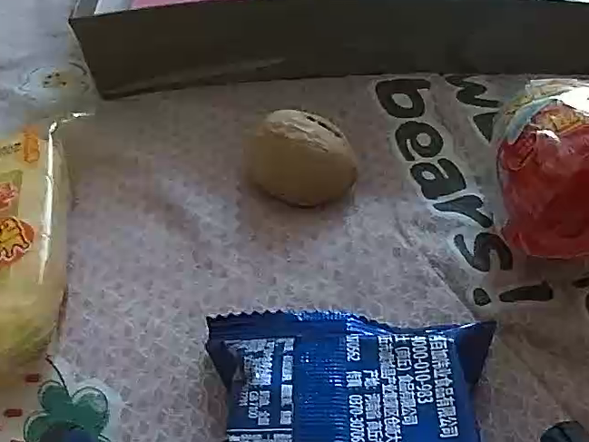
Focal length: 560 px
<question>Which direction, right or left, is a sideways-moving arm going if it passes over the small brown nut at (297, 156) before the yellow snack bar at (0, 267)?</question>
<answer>left</answer>
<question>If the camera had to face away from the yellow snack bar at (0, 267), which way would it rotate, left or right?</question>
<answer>right</answer>
